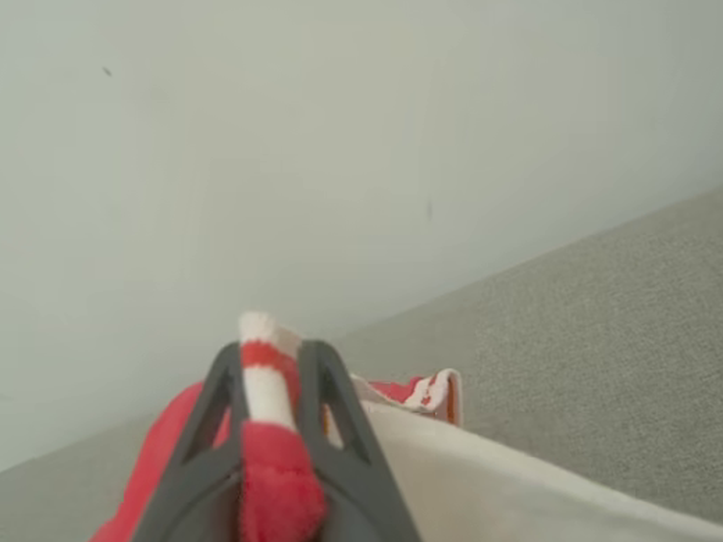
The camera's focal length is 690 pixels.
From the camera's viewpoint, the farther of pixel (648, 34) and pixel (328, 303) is pixel (328, 303).
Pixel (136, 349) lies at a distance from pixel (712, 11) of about 58.7cm.
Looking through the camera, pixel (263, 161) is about 58.4cm away.
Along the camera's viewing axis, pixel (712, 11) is 49.5cm out.
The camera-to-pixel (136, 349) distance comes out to 70.5cm.
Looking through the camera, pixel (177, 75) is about 55.3cm away.
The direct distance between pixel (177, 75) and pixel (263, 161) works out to 10.0cm.
